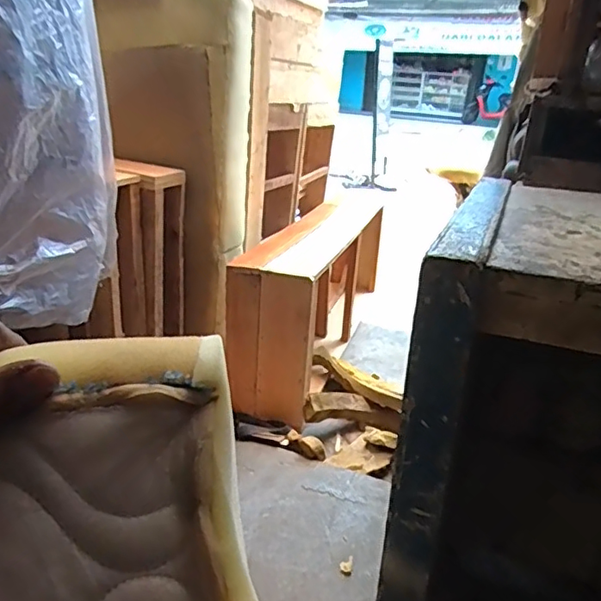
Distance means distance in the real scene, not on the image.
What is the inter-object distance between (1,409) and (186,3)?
1429 millimetres

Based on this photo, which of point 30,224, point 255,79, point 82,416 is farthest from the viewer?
point 255,79

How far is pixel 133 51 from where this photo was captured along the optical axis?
142.1cm

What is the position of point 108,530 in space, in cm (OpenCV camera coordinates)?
(-9.1, 10.9, 26.6)

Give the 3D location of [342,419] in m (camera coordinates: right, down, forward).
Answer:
(0.123, 0.350, 1.634)

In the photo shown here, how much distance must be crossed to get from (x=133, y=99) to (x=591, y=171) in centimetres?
110.9

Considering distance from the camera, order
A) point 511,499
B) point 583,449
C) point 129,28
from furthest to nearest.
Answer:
point 129,28 → point 511,499 → point 583,449

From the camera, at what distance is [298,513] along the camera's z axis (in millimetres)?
1153

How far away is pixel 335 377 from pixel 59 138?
1.143 metres

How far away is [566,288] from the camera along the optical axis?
44.9 centimetres

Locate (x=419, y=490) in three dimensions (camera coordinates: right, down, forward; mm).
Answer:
(116, 185, 541)

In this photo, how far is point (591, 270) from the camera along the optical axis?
18.70 inches

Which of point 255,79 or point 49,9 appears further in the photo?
point 255,79

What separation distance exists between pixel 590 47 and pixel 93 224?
95.8cm

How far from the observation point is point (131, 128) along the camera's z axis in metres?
1.499

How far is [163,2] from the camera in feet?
4.705

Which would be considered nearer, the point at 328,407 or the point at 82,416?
the point at 82,416

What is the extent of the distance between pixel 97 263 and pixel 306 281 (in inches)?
21.50

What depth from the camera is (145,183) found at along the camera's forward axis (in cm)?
145.1

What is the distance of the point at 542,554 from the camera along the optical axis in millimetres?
1004

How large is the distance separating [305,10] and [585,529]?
1.966 m

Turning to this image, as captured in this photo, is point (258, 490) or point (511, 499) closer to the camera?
point (511, 499)

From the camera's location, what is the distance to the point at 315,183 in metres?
2.667
